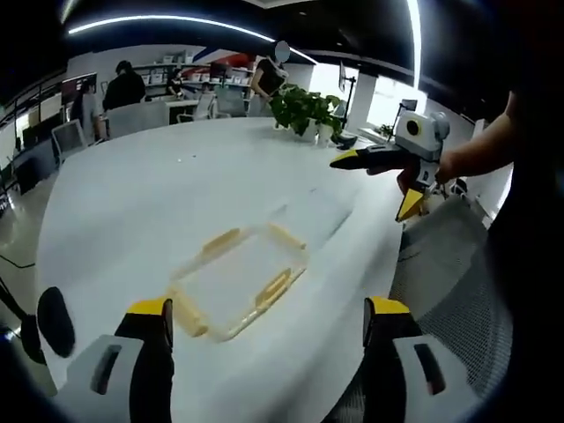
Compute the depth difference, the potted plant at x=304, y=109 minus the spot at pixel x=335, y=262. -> 470 mm
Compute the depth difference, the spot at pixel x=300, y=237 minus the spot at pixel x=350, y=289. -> 73 mm
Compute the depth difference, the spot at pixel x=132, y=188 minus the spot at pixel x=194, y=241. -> 76 mm
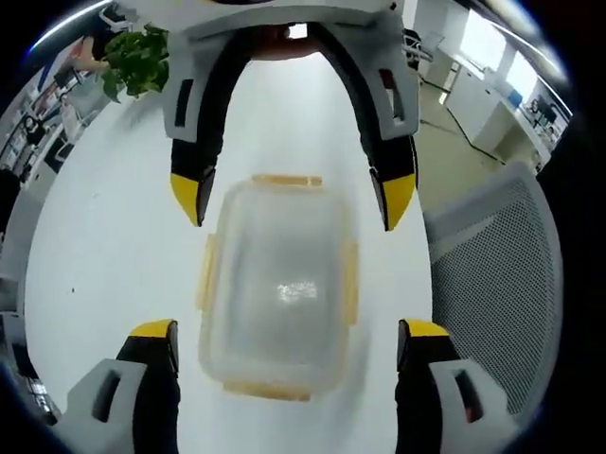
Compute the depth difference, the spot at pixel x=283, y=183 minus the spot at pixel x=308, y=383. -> 97 mm
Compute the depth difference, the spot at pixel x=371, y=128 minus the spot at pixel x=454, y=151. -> -1397 mm
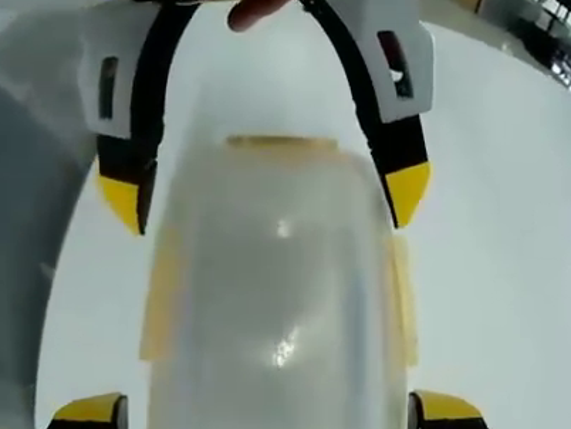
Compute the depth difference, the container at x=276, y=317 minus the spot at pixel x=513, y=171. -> -89 mm
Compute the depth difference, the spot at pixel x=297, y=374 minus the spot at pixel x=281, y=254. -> -41 mm
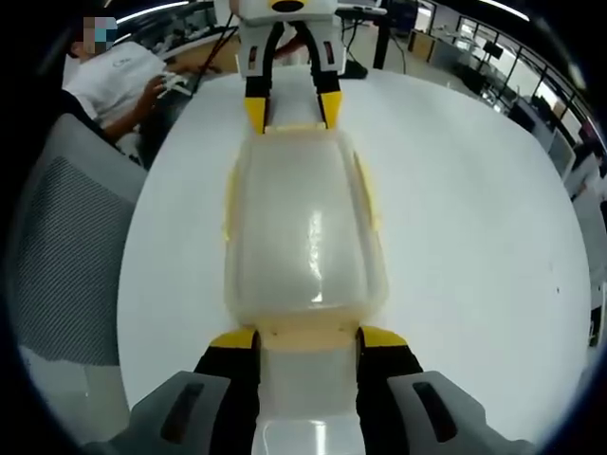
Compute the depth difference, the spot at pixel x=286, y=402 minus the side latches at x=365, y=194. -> -61 mm
